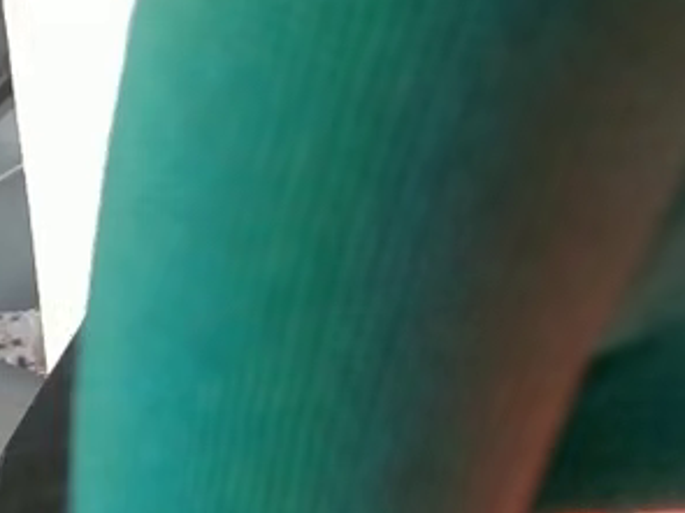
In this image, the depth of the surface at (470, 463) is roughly 6.6 cm.
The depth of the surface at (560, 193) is 6.2 cm.
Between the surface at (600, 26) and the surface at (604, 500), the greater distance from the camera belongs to the surface at (604, 500).
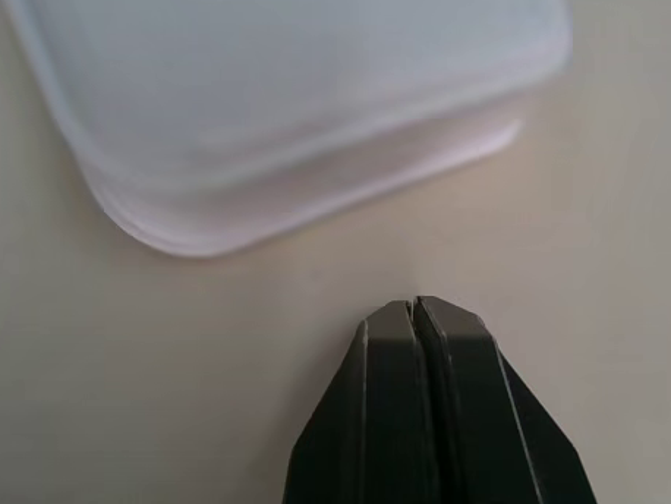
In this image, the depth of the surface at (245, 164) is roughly 8.8 cm.
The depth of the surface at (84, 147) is 8.5 cm.
